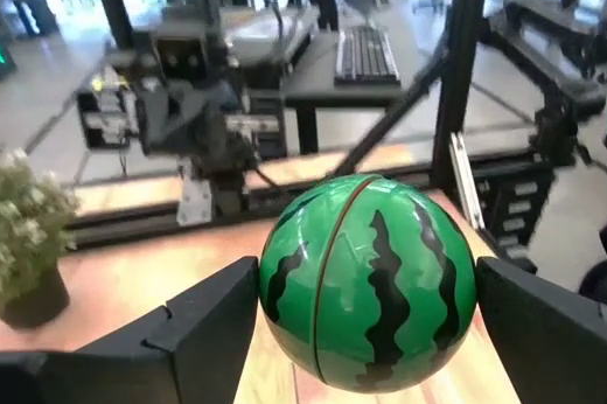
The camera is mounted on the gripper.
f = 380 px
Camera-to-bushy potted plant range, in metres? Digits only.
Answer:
0.358
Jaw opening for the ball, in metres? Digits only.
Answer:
0.057
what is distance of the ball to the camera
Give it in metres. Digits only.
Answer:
0.085
